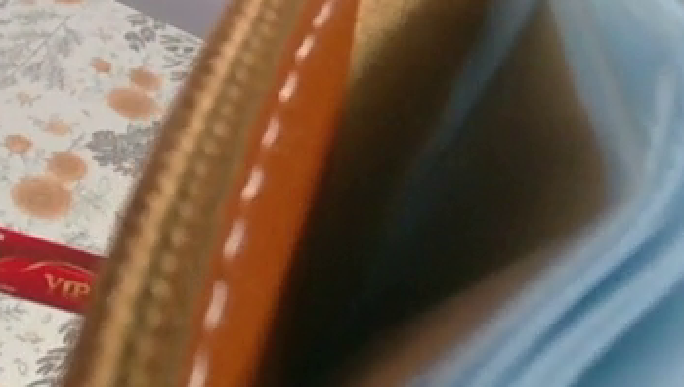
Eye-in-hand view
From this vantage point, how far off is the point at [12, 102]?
The camera's distance to the point at [12, 102] comes out to 62.3 centimetres.

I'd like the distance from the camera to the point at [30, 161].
In this image, the depth of the point at [30, 161] is roughly 58.5 centimetres.

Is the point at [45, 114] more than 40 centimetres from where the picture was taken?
yes

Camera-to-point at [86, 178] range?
The point at [86, 178] has a depth from the camera of 59.5 centimetres.

